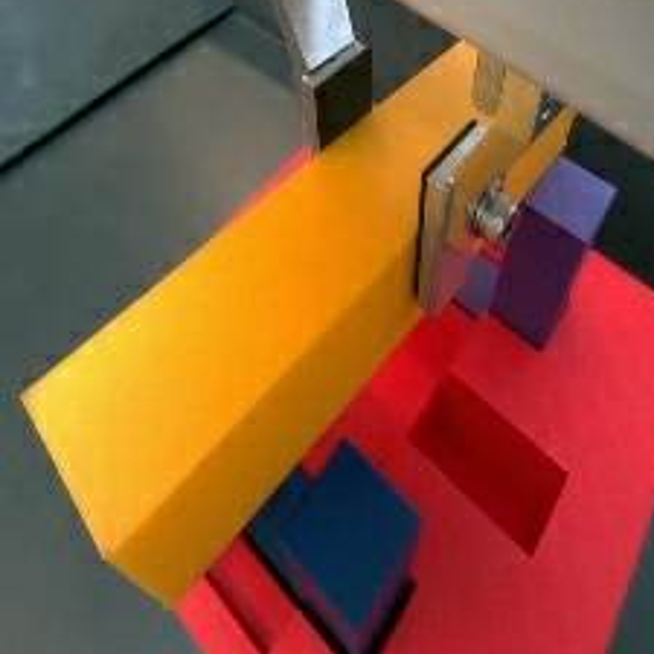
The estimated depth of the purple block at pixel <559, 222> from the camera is 17.9 cm.
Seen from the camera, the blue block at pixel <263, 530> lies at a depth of 18.7 cm.
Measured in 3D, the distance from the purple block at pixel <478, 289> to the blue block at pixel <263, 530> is 14.4 cm.
